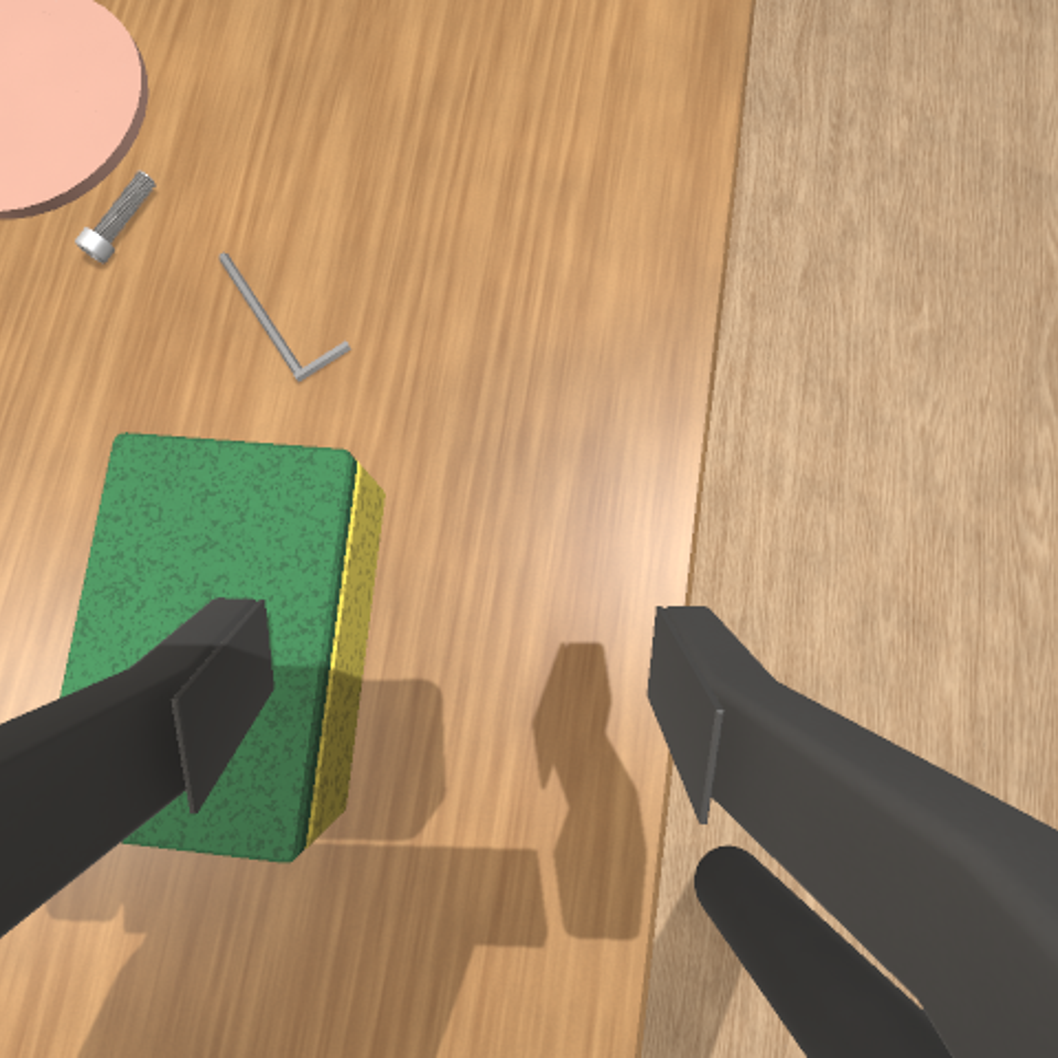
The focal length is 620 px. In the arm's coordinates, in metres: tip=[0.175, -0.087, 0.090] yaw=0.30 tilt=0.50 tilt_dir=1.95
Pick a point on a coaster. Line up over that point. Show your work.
Coaster: pixel (18, 106)
Going straight down, the gripper lands at: (476, 646)
Gap right in the picture ~ -0.154 m
Gap up in the picture ~ 0.172 m
Picture right, in the arm's axes = (cos(yaw), sin(yaw)) = (cos(0.30), sin(0.30)) = (0.955, 0.296)
Picture up, in the arm's axes = (-sin(yaw), cos(yaw)) = (-0.296, 0.955)
Move = gap right * picture right + gap up * picture up = -0.154 * (0.955, 0.296) + 0.172 * (-0.296, 0.955) = (-0.198, 0.119) m
New position = tip + move = (0.175, -0.087) + (-0.198, 0.119) = (-0.023, 0.032) m
Length of the move = sqrt((-0.198)**2 + 0.119**2) = 0.231 m
Lined up before the move (within 0.02 m)? 0.231 >= 0.02, so no
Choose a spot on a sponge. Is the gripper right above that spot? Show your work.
Sponge: pixel (254, 545)
Going straight down, the gripper lands at: (476, 646)
Gap right in the picture ~ -0.048 m
Gap up in the picture ~ 0.021 m
Picture right, in the arm's axes = (cos(yaw), sin(yaw)) = (cos(0.30), sin(0.30)) = (0.955, 0.296)
Picture up, in the arm's axes = (-sin(yaw), cos(yaw)) = (-0.296, 0.955)
Move = gap right * picture right + gap up * picture up = -0.048 * (0.955, 0.296) + 0.021 * (-0.296, 0.955) = (-0.052, 0.006) m
New position = tip + move = (0.175, -0.087) + (-0.052, 0.006) = (0.123, -0.081) m
Length of the move = sqrt((-0.052)**2 + 0.006**2) = 0.052 m
Lined up (within 0.02 m)? 0.052 >= 0.02, so no
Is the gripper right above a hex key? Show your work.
Hex key: pixel (272, 329)
Going straight down, the gripper lands at: (476, 646)
Gap right in the picture ~ -0.062 m
Gap up in the picture ~ 0.093 m
Picture right, in the arm's axes = (cos(yaw), sin(yaw)) = (cos(0.30), sin(0.30)) = (0.955, 0.296)
Picture up, in the arm's axes = (-sin(yaw), cos(yaw)) = (-0.296, 0.955)
Move = gap right * picture right + gap up * picture up = -0.062 * (0.955, 0.296) + 0.093 * (-0.296, 0.955) = (-0.087, 0.070) m
New position = tip + move = (0.175, -0.087) + (-0.087, 0.070) = (0.088, -0.017) m
Length of the move = sqrt((-0.087)**2 + 0.070**2) = 0.112 m
Lined up (within 0.02 m)? 0.112 >= 0.02, so no
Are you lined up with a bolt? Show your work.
Bolt: pixel (115, 219)
Going straight down, the gripper lands at: (476, 646)
Gap right in the picture ~ -0.114 m
Gap up in the picture ~ 0.128 m
Picture right, in the arm's axes = (cos(yaw), sin(yaw)) = (cos(0.30), sin(0.30)) = (0.955, 0.296)
Picture up, in the arm's axes = (-sin(yaw), cos(yaw)) = (-0.296, 0.955)
Move = gap right * picture right + gap up * picture up = -0.114 * (0.955, 0.296) + 0.128 * (-0.296, 0.955) = (-0.147, 0.088) m
New position = tip + move = (0.175, -0.087) + (-0.147, 0.088) = (0.028, 0.001) m
Length of the move = sqrt((-0.147)**2 + 0.088**2) = 0.171 m
Lined up (within 0.02 m)? 0.171 >= 0.02, so no
